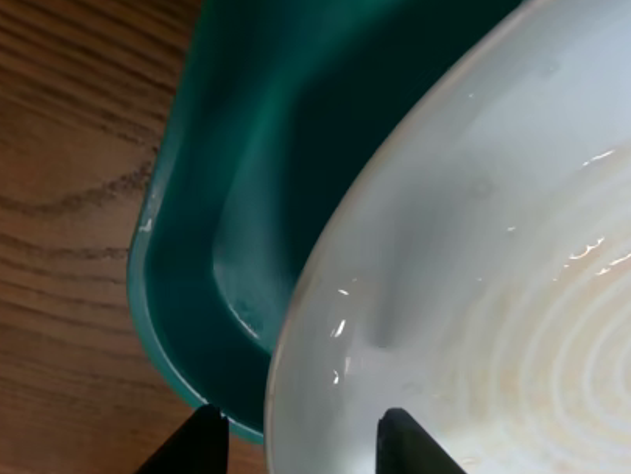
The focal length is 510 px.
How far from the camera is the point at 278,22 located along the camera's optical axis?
8.3cm

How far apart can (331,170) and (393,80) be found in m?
0.020

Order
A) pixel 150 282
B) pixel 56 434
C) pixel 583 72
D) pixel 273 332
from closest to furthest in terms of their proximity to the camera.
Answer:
pixel 583 72, pixel 150 282, pixel 273 332, pixel 56 434

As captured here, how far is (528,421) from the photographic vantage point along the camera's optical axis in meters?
0.110

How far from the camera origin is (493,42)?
7.4cm

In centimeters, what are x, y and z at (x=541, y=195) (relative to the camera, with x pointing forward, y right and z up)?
(8.9, 3.9, 0.7)

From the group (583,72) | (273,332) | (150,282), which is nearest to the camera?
(583,72)

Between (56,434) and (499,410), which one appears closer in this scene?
(499,410)

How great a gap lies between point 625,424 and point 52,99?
0.140 meters

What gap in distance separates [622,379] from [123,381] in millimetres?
121

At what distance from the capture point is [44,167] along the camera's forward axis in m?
0.102

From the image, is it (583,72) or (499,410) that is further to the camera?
(499,410)

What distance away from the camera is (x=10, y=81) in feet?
0.306

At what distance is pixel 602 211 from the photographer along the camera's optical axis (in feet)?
0.300

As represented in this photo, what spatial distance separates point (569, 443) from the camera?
0.115 m

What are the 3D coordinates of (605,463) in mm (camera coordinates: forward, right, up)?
(119, 69, -54)

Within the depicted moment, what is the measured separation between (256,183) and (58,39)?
0.043m

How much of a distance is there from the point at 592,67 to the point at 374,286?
4.8 centimetres

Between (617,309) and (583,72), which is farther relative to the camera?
(617,309)

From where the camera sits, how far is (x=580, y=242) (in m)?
0.093

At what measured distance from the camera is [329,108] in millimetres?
93

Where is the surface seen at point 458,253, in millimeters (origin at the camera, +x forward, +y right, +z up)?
(91, 26, -3)
